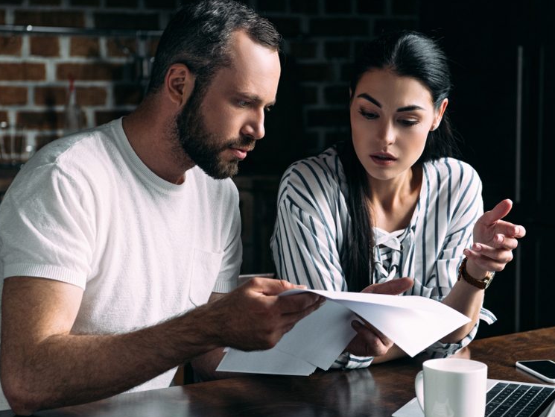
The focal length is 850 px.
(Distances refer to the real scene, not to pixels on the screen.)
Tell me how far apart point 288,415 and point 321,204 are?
655 millimetres

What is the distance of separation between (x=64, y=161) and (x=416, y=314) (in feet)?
2.11

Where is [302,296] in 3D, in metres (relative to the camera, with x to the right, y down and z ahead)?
(0.03, 0.12, 1.12)

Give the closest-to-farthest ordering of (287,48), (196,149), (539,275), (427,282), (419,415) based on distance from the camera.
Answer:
(419,415), (196,149), (427,282), (539,275), (287,48)

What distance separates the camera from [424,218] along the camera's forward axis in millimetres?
1839

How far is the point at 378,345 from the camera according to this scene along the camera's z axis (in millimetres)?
1330

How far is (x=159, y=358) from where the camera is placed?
1.16 m

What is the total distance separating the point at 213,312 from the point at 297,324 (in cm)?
14

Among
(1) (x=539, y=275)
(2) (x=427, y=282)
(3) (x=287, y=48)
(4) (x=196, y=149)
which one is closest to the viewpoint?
(4) (x=196, y=149)

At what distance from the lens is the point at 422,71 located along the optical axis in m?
1.79

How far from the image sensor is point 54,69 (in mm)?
3352

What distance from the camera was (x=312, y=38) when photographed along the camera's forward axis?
11.9 feet

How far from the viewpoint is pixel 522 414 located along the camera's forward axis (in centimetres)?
112

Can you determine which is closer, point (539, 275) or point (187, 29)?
point (187, 29)

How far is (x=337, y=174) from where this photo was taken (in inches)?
71.3

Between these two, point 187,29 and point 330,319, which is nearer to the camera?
point 330,319

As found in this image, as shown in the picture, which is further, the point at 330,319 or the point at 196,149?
the point at 196,149

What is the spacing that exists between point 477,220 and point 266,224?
1493 mm

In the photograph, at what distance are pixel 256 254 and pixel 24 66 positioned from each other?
116 cm

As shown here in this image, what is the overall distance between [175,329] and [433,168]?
943mm

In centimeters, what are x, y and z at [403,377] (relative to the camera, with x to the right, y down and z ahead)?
(20, 26, 132)

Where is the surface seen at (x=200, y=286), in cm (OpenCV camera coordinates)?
(-15, 15, 161)

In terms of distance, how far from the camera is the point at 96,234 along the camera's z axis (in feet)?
4.71
